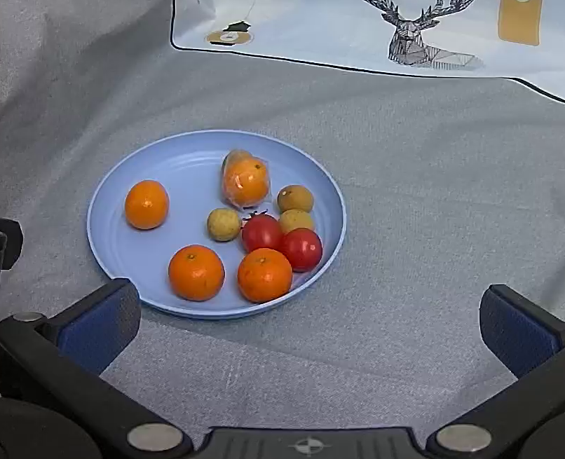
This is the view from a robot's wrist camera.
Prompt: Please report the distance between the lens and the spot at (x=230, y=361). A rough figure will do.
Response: 32 centimetres

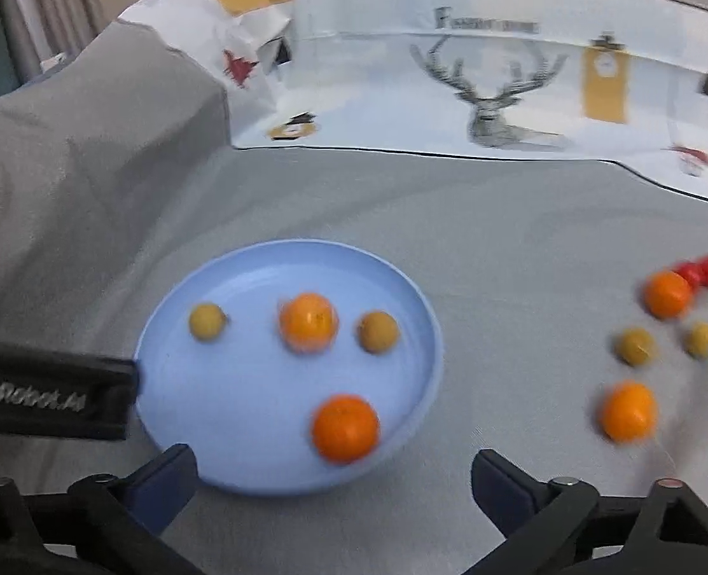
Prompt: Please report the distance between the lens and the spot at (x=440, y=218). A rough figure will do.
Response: 40 centimetres

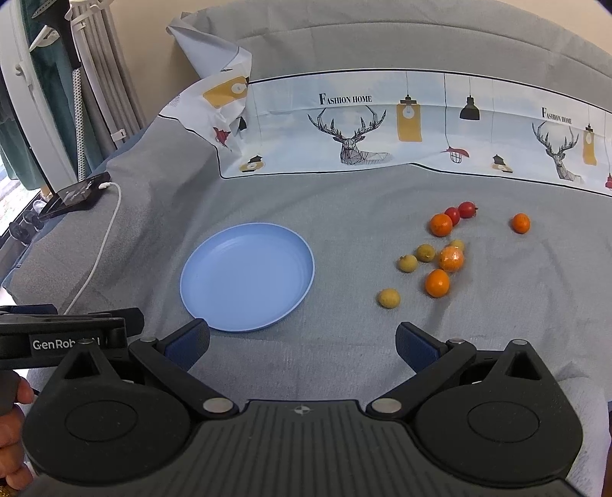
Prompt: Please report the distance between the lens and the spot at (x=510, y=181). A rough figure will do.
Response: 50 centimetres

